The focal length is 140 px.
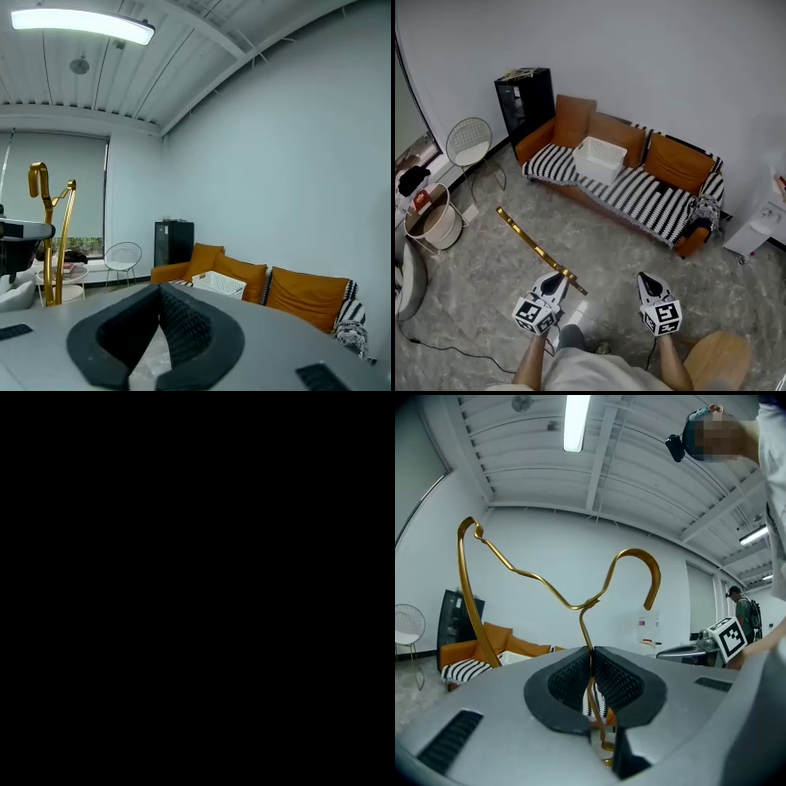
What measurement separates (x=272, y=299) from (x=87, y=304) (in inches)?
48.42

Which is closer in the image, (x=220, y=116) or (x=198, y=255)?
(x=198, y=255)

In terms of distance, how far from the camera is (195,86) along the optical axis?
1.816m

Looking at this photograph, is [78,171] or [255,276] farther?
[78,171]

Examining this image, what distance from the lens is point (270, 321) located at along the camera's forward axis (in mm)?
57

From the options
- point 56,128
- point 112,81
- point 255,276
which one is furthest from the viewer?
point 56,128

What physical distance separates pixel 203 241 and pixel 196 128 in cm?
160.3

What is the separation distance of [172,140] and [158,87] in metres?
0.953

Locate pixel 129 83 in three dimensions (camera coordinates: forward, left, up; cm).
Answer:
(160.5, 81.6, 157.2)

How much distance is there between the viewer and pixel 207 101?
6.362ft

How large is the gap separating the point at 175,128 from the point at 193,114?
1.645ft

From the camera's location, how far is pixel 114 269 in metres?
1.439

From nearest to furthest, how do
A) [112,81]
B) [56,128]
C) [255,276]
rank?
[255,276] → [112,81] → [56,128]

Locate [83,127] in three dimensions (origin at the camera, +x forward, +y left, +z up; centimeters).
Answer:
(193.2, 185.5, 124.8)

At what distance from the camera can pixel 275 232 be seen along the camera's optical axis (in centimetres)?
116.3

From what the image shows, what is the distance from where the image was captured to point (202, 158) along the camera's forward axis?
6.395 feet

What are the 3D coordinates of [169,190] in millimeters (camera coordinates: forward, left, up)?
(2466, 440, 87)

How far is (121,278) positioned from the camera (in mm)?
1833

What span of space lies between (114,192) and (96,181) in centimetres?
39.7

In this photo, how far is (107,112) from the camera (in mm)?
2037

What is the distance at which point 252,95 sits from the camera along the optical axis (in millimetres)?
1419

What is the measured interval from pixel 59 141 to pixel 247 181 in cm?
284.2
